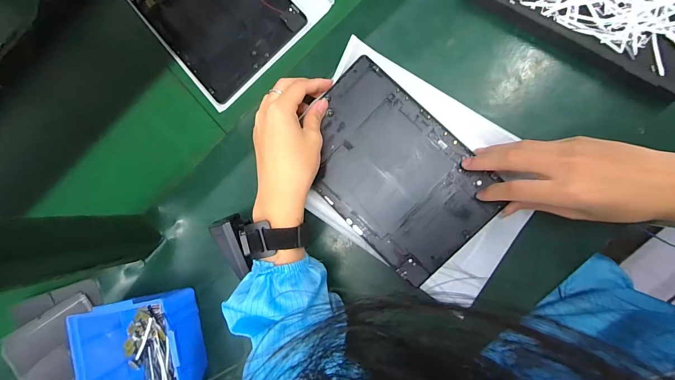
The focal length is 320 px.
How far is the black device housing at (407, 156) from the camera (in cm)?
37.5
